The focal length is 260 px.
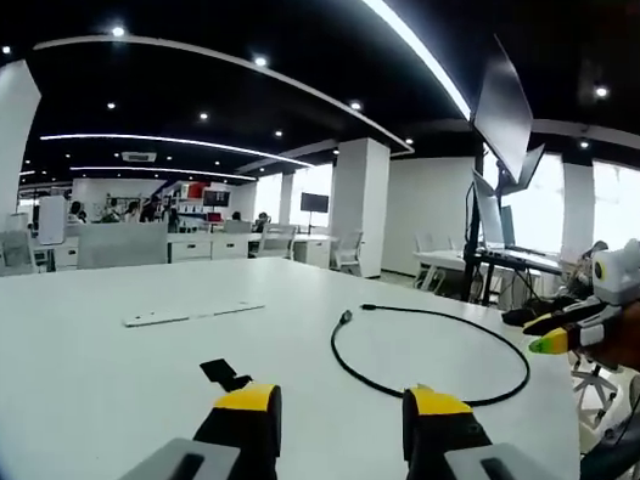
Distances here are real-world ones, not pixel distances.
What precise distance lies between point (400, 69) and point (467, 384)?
3.173 m

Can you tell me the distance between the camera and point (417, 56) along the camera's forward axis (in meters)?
1.694

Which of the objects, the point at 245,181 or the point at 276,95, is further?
the point at 245,181

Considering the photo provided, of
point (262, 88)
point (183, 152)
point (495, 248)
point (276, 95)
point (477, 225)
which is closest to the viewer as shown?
point (495, 248)

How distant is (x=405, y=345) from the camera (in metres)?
0.360

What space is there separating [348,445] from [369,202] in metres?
4.535

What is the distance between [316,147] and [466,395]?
5.779 m

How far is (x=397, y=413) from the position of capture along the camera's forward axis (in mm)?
201

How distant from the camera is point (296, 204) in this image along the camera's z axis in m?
6.036

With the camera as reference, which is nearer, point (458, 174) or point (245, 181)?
point (458, 174)

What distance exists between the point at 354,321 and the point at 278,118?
171.42 inches

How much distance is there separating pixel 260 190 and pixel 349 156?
248.9cm

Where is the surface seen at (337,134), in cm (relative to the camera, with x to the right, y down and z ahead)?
(31.9, -207.5, 469.6)

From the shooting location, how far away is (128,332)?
0.998 feet

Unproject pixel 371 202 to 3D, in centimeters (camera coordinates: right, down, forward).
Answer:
(93.8, -69.9, 459.1)

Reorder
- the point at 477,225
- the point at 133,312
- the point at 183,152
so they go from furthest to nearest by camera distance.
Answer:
the point at 183,152
the point at 477,225
the point at 133,312

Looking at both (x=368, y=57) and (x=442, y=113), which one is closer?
(x=368, y=57)

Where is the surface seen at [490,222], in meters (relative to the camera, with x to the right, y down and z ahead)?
(0.544, -0.067, 0.687)

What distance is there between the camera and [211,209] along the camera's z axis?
5.417 meters

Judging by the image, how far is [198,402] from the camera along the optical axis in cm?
19.5

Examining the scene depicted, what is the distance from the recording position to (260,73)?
2662 millimetres

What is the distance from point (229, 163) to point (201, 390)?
6.622 meters

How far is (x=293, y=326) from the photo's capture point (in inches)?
16.57
